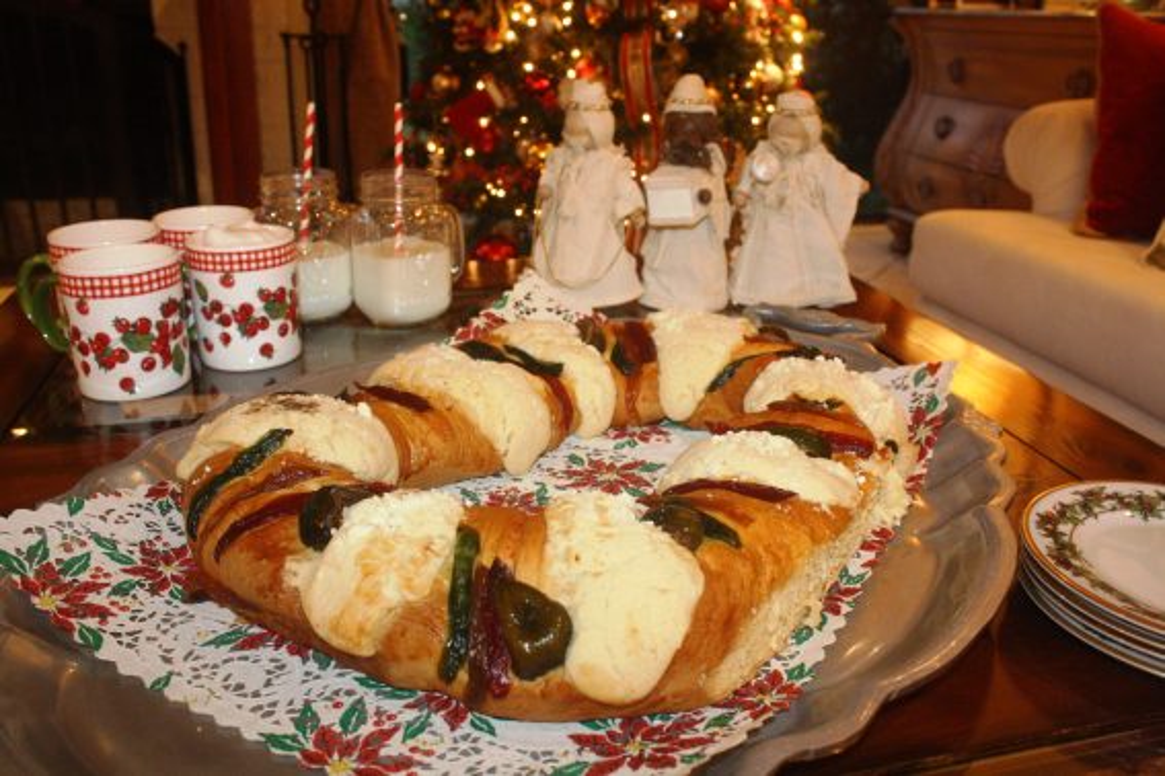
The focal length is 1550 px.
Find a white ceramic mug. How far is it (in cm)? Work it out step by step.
Pixel: (124, 321)
Edges: (109, 247), (142, 397)
Apparent span = √((142 - 109)² + (397 - 247)²) = 154 px
Physical span ≈ 11.2 cm
Depth = focal length × physical span / apparent span = 1550 × 11.2 / 154 = 112.7 cm
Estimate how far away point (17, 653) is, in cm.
88.0
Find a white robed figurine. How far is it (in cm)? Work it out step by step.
Pixel: (687, 208)
Edges: (685, 306), (691, 74)
Apparent span = √((691 - 685)² + (306 - 74)²) = 232 px
Physical span ≈ 19.3 cm
Depth = focal length × physical span / apparent span = 1550 × 19.3 / 232 = 128.9 cm
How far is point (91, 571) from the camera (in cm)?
94.5
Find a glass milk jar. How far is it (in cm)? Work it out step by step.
Pixel: (403, 249)
Edges: (405, 171), (405, 325)
Apparent span = 325 - 171 = 154 px
Physical span ≈ 12.8 cm
Depth = focal length × physical span / apparent span = 1550 × 12.8 / 154 = 128.8 cm
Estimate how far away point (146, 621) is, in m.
0.921
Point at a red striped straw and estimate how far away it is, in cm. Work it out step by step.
Pixel: (399, 169)
Edges: (397, 103), (399, 249)
Apparent span = √((399 - 397)² + (249 - 103)²) = 146 px
Physical span ≈ 12.0 cm
Depth = focal length × physical span / apparent span = 1550 × 12.0 / 146 = 127.4 cm
